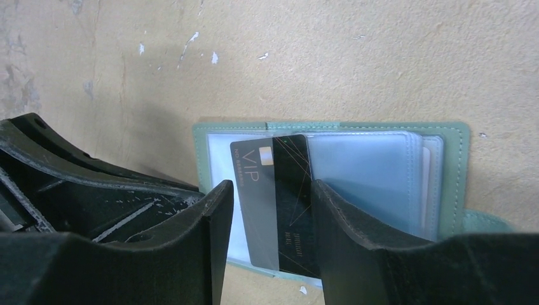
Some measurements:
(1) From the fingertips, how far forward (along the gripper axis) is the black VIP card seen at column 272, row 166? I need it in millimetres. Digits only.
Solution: 17
